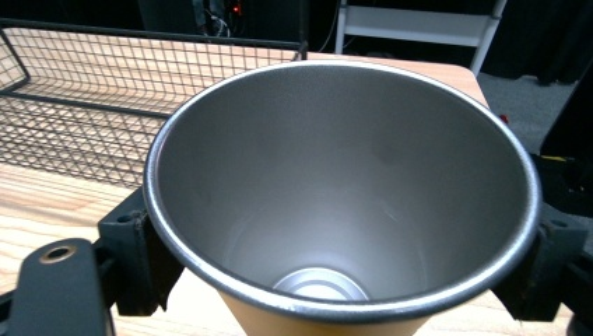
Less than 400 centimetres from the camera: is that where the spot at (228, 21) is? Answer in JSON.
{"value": true}
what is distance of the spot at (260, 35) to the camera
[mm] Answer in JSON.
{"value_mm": 1881}
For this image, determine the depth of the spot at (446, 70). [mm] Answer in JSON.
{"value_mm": 399}
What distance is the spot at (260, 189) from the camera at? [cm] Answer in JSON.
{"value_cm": 11}
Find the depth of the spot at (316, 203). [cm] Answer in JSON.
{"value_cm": 12}
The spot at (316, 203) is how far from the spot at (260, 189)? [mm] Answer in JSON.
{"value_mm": 26}
